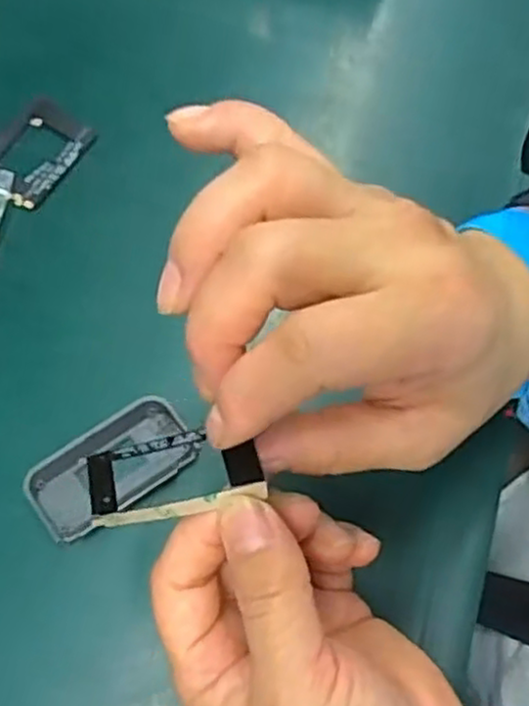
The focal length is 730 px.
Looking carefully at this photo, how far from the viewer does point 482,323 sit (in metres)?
0.206

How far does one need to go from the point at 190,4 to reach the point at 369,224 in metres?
0.307

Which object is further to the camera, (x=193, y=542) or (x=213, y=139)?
(x=213, y=139)

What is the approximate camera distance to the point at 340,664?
0.640 ft

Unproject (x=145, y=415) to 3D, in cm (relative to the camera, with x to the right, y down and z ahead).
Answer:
(-5.5, 3.0, 33.6)

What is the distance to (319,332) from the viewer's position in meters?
0.193

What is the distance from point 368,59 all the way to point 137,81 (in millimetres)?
125

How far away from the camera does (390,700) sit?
197mm

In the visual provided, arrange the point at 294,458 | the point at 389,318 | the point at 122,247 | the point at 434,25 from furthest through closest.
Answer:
the point at 434,25, the point at 122,247, the point at 294,458, the point at 389,318

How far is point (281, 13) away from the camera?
1.540ft

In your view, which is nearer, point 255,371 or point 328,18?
point 255,371

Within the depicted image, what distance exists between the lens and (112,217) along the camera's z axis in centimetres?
39.3

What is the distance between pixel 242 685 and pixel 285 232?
0.132 meters

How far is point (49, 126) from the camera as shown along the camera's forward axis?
0.406m

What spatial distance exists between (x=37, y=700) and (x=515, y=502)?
31.0 centimetres

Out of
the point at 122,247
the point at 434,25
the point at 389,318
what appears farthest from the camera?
the point at 434,25

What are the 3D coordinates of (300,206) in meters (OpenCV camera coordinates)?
(0.009, -0.038, 0.213)

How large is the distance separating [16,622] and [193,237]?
0.192 meters

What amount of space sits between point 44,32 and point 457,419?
1.104 ft

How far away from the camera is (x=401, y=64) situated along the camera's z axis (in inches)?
17.24

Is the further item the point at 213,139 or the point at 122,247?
the point at 122,247

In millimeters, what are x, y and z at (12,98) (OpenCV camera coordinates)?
(-133, -129, 413)

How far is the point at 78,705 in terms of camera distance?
0.285 meters
